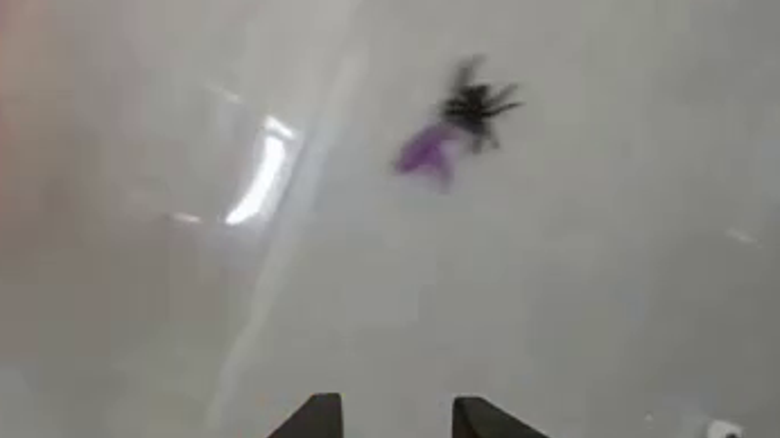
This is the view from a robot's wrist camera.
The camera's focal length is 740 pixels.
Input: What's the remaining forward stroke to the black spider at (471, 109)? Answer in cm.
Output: Something like 18 centimetres.
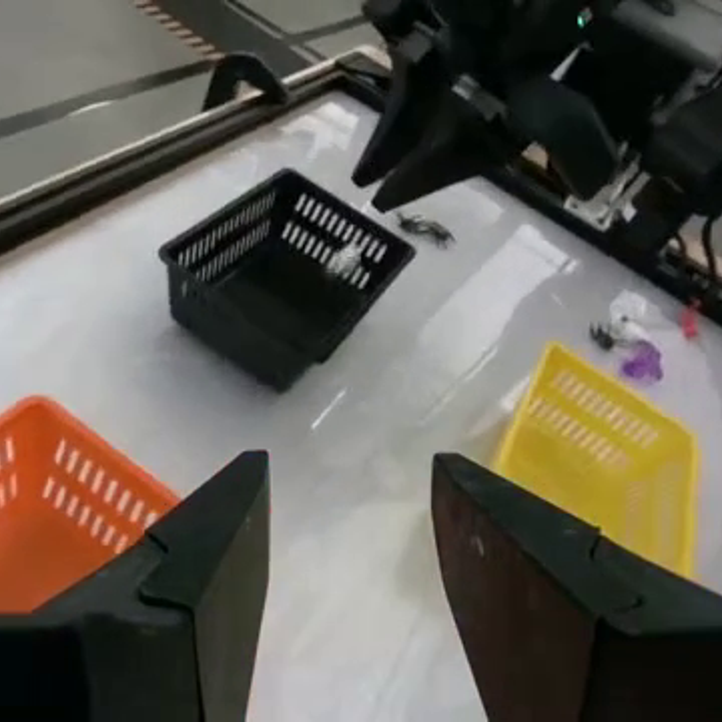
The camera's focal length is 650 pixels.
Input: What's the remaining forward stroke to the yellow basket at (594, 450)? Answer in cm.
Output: Something like 30 centimetres.
